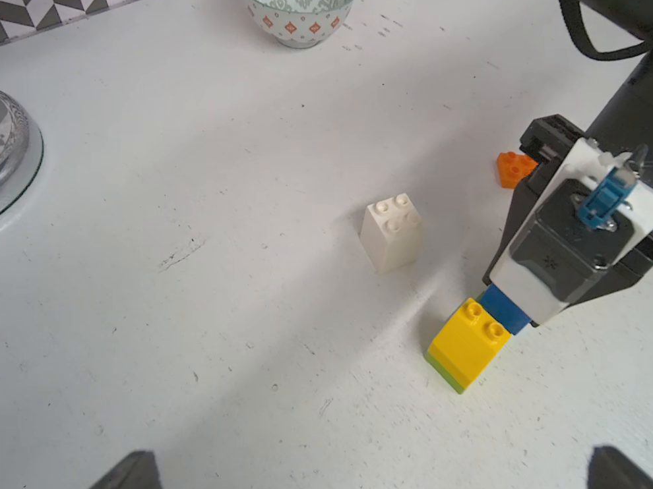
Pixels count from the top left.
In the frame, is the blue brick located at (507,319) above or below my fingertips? The blue brick located at (507,319) appears above the fingertips in the frame.
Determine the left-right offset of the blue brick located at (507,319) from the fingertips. 9.4 cm to the right to line up with the blue brick located at (507,319).
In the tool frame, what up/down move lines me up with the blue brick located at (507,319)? In the gripper's frame, the vertical correction needed to align with the blue brick located at (507,319) is 8.4 cm down.
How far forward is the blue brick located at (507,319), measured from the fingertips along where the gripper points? 13.9 cm in the pointing direction.
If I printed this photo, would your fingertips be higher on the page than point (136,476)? Yes.
